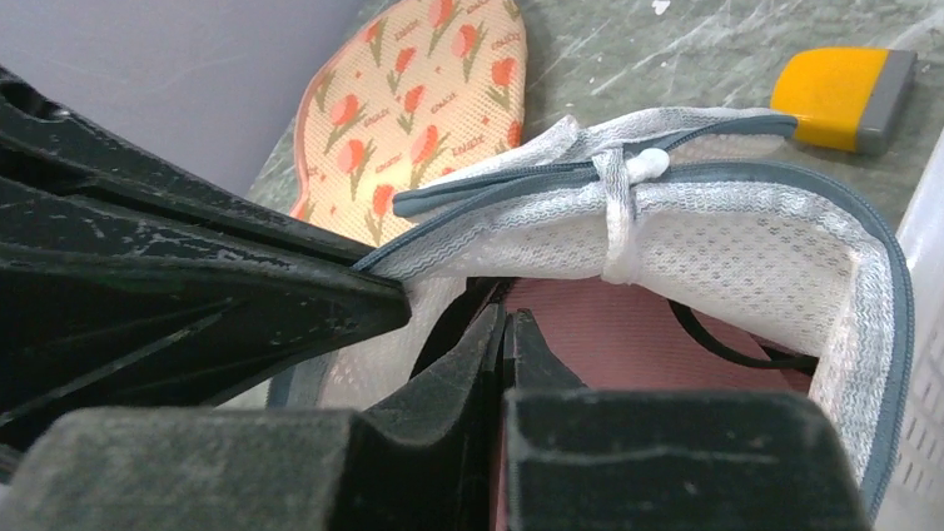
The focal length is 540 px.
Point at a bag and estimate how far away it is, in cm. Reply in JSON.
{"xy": [624, 201], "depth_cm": 13.4}
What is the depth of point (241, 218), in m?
0.112
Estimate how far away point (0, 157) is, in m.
0.090
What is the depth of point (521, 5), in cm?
40.7
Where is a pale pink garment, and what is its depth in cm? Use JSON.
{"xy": [650, 366], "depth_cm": 20.0}
